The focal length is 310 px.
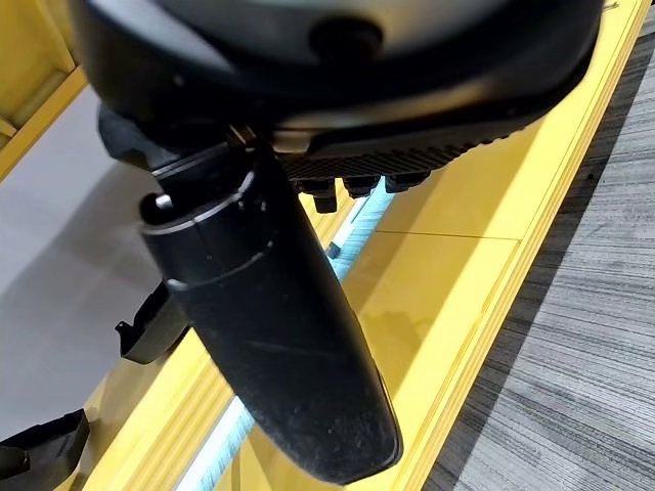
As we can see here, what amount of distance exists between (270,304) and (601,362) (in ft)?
2.345

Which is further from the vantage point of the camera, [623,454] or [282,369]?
[623,454]

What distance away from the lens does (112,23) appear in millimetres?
42

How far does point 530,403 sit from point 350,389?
26.88 inches

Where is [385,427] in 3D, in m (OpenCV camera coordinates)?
(0.017, 0.050, 0.088)

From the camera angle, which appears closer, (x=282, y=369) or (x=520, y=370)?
(x=282, y=369)

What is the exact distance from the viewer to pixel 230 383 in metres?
0.071

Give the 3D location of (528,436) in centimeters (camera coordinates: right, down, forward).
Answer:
(36.6, 33.4, 56.1)

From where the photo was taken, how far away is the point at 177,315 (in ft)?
1.282

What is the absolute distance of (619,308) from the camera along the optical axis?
57.0 centimetres

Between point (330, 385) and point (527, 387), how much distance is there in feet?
2.287

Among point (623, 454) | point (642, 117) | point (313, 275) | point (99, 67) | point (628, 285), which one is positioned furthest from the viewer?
point (642, 117)

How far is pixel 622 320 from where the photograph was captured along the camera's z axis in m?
0.557

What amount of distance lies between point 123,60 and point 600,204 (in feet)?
3.061

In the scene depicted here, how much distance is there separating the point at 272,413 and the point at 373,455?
0.120ft

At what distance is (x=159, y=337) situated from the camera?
1.245 ft

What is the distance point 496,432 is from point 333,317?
0.705 metres

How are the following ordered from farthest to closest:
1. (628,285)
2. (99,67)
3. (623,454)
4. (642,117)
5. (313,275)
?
(642,117) → (628,285) → (623,454) → (313,275) → (99,67)

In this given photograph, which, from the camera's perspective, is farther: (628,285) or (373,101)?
(628,285)

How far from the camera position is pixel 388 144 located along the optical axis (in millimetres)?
64

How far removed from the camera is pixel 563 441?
0.521 m

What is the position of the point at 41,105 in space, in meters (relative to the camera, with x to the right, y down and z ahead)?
(-0.514, -0.264, 0.550)

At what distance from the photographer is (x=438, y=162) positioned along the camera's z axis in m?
0.075
